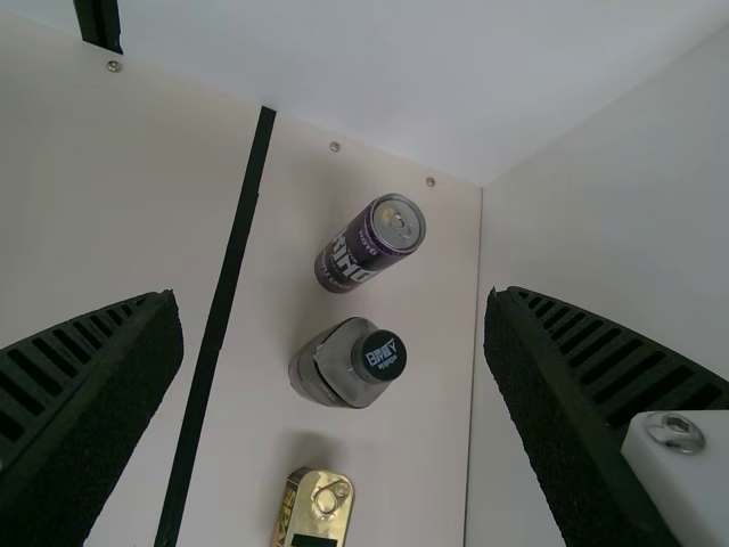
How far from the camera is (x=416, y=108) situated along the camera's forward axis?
517 millimetres

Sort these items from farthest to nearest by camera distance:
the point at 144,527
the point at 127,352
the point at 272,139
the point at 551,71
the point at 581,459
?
the point at 272,139, the point at 551,71, the point at 144,527, the point at 127,352, the point at 581,459

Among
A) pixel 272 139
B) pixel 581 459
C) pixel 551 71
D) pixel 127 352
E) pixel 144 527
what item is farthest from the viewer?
pixel 272 139

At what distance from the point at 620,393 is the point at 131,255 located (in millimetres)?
453

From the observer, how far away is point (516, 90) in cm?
47.3

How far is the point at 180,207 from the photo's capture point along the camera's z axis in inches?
18.34

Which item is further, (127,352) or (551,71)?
(551,71)

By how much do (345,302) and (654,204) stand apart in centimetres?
31.6

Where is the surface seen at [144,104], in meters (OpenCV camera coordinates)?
(-0.239, -0.182, 0.480)

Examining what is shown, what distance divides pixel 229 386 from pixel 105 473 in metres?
0.38

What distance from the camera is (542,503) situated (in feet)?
1.37

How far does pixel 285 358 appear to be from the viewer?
0.47 metres

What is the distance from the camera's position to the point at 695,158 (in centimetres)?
36.2

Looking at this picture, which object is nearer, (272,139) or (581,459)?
(581,459)

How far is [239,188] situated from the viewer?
19.59 inches

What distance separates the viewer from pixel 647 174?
39.9cm

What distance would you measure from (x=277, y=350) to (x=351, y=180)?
229 millimetres

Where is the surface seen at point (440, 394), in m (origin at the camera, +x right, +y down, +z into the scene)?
(0.089, 0.144, 0.530)

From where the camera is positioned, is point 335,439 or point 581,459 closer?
point 581,459

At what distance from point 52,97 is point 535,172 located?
0.54 m

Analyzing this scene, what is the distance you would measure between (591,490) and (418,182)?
22.09 inches

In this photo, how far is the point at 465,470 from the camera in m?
0.52

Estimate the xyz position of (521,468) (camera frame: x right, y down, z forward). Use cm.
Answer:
(15.9, 19.9, 45.2)
